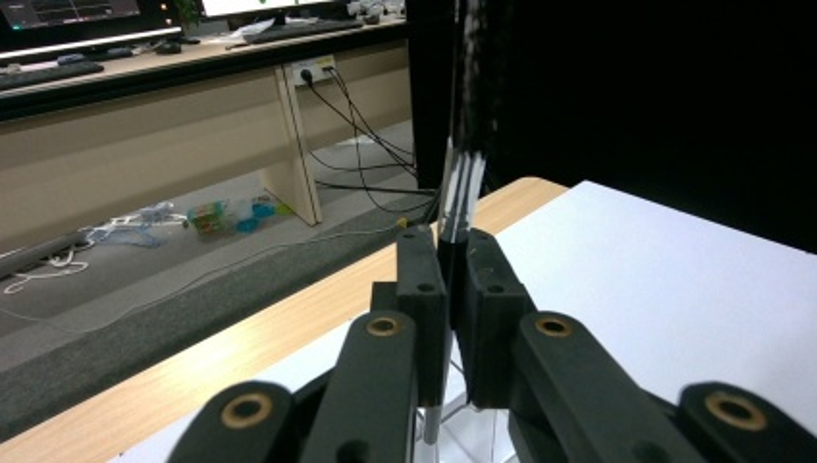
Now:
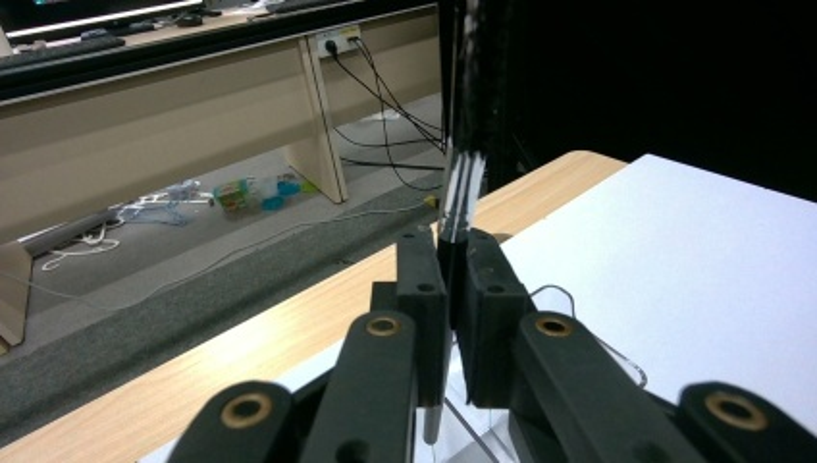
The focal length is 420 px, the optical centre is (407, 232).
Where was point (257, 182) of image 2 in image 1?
[232, 204]
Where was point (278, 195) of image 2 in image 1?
[253, 218]
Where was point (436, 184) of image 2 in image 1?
[407, 207]
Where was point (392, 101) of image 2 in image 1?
[365, 127]
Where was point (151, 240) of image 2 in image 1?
[122, 262]
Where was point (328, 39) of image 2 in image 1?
[304, 68]
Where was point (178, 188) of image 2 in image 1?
[151, 209]
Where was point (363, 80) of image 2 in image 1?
[337, 107]
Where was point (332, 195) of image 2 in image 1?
[307, 218]
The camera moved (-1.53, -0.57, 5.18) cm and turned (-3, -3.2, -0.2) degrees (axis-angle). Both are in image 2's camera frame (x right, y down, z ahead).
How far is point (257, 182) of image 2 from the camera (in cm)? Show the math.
In image 1: (232, 204)
Lens distortion: small
With the camera's turn undone = (232, 204) rotated by (3, 3.2, 0.2) degrees = (258, 182)
Disparity in x = 258 − 257 = 1 px, too small to triangulate
Depth by eye ≈ 202.5 cm
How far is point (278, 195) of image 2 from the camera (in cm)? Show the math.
In image 1: (253, 218)
Lens distortion: small
With the camera's turn undone = (253, 218) rotated by (3, 3.2, 0.2) degrees = (279, 196)
Disparity in x = 279 − 278 = 1 px, too small to triangulate
Depth by eye ≈ 189.5 cm
